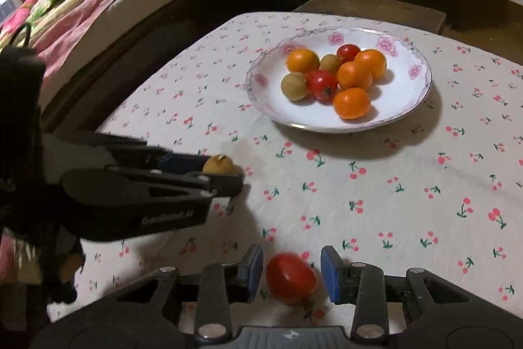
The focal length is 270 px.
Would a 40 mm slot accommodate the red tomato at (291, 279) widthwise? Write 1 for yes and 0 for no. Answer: 1
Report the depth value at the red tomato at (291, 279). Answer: Its depth is about 13.5 cm.
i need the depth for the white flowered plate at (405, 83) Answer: Somewhere near 24.5 cm.
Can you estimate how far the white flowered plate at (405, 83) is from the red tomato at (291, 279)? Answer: 22.4 cm
